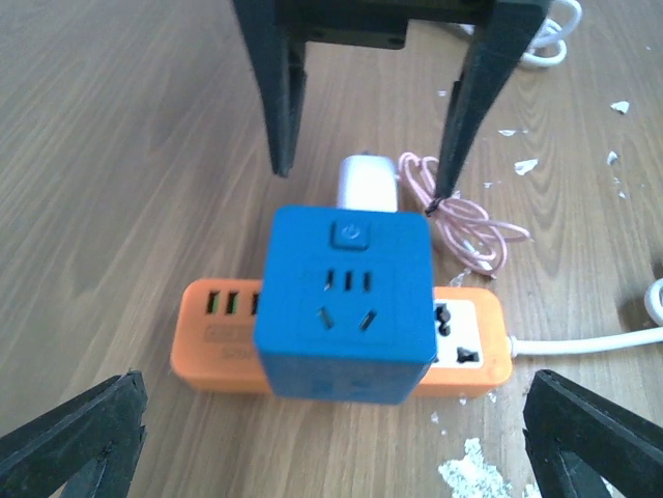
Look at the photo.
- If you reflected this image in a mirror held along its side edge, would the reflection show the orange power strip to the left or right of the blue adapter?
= right
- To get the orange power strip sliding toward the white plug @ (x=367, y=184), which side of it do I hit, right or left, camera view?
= left
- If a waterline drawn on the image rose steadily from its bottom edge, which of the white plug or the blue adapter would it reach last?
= the white plug
